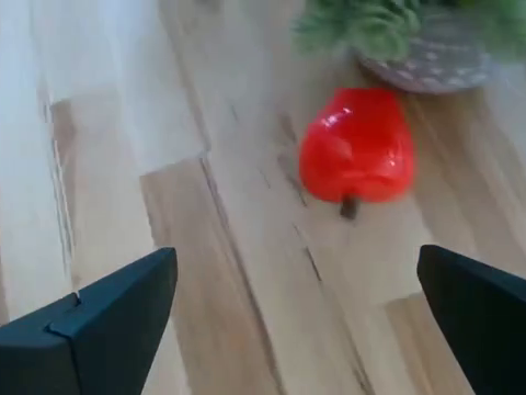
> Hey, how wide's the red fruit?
About 5.0 centimeters, judging by the image.
